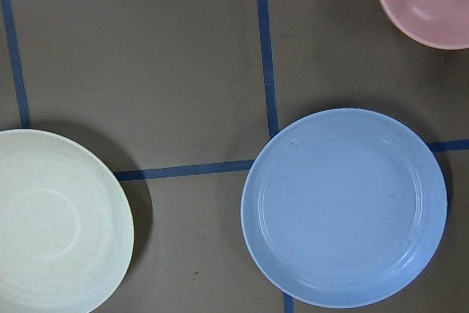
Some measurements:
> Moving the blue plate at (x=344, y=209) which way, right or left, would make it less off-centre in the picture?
Left
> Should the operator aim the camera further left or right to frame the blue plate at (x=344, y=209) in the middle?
Right
